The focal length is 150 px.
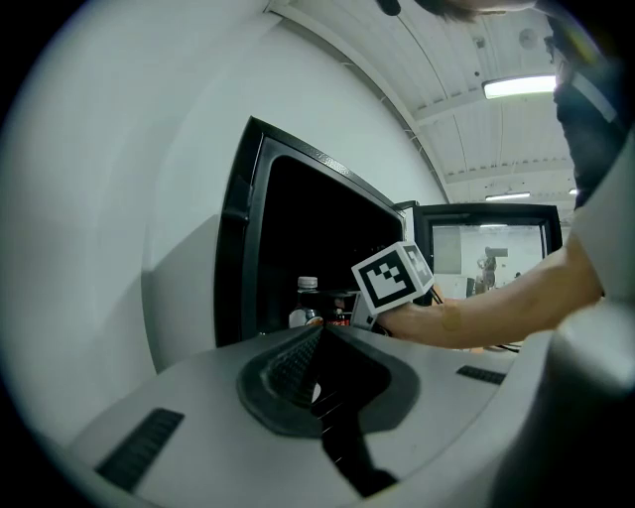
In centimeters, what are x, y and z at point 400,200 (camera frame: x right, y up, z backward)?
(70.6, 44.7, -119.8)

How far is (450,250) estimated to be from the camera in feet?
0.928

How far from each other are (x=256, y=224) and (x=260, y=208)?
1.5 centimetres

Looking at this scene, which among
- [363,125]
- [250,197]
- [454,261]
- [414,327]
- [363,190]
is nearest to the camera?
[250,197]

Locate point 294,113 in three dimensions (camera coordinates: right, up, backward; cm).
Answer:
(-12.2, 64.4, -54.7)

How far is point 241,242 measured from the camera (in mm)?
114

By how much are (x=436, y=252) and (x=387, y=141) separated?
1.384m

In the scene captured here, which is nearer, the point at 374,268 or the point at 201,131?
the point at 374,268

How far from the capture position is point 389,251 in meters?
0.159

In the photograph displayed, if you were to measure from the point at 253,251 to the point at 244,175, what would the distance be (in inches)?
2.71

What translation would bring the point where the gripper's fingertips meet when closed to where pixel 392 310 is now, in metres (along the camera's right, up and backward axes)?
(0.074, -0.014, -0.045)

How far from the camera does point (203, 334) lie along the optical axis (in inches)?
13.49

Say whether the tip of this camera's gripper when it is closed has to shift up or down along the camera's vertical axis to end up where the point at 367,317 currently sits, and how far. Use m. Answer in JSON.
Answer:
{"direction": "down", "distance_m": 0.027}

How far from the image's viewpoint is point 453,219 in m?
0.267

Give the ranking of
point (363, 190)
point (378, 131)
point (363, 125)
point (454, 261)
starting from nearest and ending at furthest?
point (363, 190) → point (454, 261) → point (363, 125) → point (378, 131)

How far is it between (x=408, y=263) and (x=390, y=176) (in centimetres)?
124.8

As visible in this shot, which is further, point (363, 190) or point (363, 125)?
point (363, 125)

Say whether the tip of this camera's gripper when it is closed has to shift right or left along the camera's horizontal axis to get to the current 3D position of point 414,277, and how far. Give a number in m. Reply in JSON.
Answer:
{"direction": "right", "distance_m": 0.090}

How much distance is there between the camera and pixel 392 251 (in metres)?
0.157

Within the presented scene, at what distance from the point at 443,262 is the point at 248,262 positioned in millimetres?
385

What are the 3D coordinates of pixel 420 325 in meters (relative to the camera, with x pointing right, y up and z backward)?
(0.111, -0.083, -0.138)

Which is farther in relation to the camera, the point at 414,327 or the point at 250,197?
the point at 414,327

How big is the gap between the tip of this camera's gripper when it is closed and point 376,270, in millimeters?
84

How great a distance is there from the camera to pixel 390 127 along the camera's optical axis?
49.40 inches

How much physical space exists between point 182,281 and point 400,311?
499mm

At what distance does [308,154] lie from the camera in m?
0.162

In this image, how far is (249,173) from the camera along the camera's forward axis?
119 millimetres
